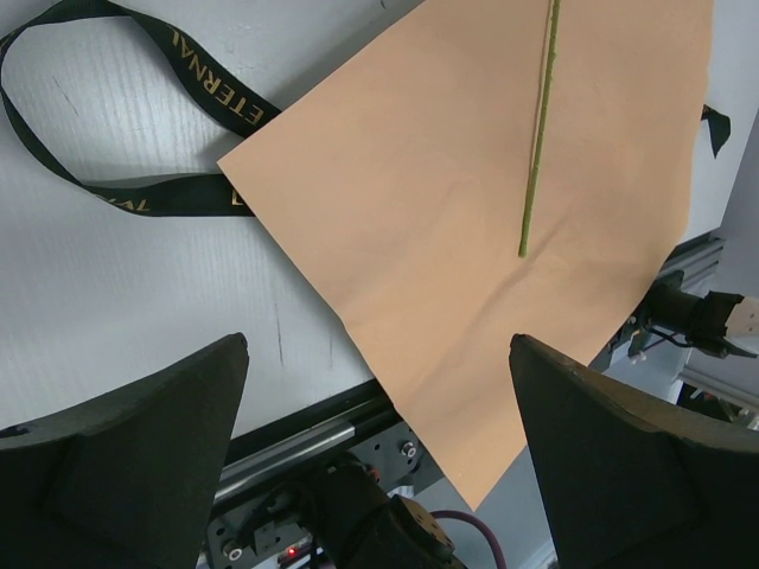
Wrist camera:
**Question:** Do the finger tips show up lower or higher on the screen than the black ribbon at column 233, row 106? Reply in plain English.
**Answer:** In the frame, the finger tips appear lower than the black ribbon at column 233, row 106.

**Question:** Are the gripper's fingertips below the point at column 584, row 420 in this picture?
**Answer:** No.

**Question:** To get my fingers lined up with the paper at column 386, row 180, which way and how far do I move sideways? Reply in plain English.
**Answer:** Estimate: 4 mm right.

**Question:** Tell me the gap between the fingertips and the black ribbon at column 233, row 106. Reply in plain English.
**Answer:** My estimate: 163 mm.

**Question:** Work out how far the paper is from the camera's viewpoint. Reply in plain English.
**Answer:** It's roughly 314 mm from the lens.

